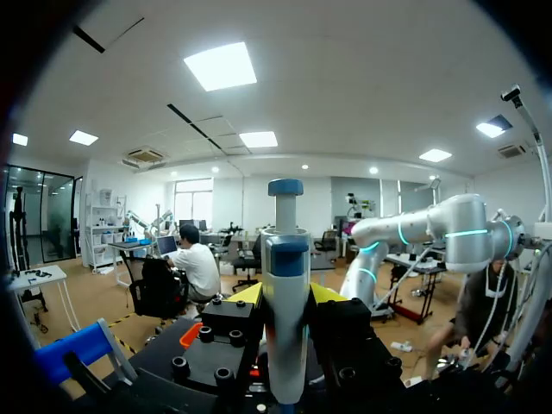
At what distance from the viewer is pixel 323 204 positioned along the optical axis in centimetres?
538.2

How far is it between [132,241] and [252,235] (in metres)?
2.805

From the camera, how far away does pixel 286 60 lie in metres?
1.232

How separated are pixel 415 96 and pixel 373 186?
13.954ft

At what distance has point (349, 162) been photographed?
3.988 metres

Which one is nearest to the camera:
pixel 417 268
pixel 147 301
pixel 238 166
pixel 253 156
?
pixel 147 301

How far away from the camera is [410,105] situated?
1578 millimetres

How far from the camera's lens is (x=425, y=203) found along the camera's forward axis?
516.7cm

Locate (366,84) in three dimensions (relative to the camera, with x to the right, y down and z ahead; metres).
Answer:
(0.867, -1.406, 1.435)

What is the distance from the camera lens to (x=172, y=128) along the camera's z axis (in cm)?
225.9

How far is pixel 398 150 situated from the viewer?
3.093 meters

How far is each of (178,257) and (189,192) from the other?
4.540 m

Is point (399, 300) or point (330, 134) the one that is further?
point (330, 134)

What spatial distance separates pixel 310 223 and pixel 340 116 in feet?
11.552

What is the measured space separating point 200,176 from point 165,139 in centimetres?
272.5

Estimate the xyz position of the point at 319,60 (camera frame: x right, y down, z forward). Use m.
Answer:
(0.318, -1.422, 1.207)

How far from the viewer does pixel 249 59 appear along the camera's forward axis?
1130 millimetres

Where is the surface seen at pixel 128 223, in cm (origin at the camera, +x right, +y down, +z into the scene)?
(-230.2, 11.7, 197.9)

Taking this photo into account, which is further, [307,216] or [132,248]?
[307,216]

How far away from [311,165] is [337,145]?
1140 millimetres

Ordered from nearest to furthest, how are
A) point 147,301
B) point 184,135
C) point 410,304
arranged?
point 147,301 < point 410,304 < point 184,135

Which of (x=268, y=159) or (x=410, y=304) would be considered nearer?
(x=410, y=304)

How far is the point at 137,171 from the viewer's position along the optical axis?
3797 millimetres
